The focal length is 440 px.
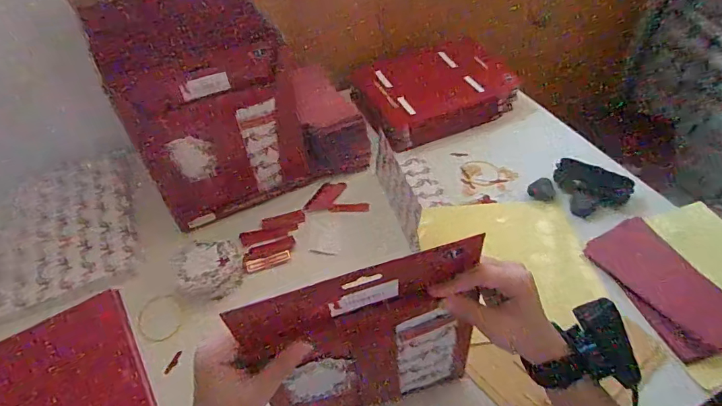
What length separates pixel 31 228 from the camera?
0.652 metres

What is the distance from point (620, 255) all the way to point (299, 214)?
448mm

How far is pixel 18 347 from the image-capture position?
1.637 feet

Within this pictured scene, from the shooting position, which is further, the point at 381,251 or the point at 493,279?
the point at 381,251

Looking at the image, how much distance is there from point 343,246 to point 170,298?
0.768 feet

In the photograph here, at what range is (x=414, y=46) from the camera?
0.823 m

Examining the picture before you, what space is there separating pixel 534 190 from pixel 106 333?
609 mm

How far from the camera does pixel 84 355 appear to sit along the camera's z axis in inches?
20.53

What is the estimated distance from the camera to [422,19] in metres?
0.806

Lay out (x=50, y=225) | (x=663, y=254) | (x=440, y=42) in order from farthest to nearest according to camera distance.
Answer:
(x=440, y=42)
(x=50, y=225)
(x=663, y=254)

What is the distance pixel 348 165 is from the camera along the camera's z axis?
734 millimetres

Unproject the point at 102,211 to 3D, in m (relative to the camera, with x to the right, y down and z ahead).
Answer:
(-0.377, 0.012, 0.680)

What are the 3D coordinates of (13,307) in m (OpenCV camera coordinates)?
(-0.420, 0.127, 0.568)

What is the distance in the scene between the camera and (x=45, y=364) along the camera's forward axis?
498 mm

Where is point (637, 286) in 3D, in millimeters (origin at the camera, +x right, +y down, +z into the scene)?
(347, 104, 530)

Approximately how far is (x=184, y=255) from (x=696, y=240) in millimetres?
727

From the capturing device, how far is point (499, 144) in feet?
2.520

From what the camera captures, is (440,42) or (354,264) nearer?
(354,264)

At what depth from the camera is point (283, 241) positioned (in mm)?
634

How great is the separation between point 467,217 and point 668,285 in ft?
0.866

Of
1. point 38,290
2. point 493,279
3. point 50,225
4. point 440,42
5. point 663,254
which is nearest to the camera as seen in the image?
point 493,279

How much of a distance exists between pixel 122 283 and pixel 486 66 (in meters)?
0.696

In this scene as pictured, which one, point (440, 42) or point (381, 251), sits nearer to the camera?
point (381, 251)
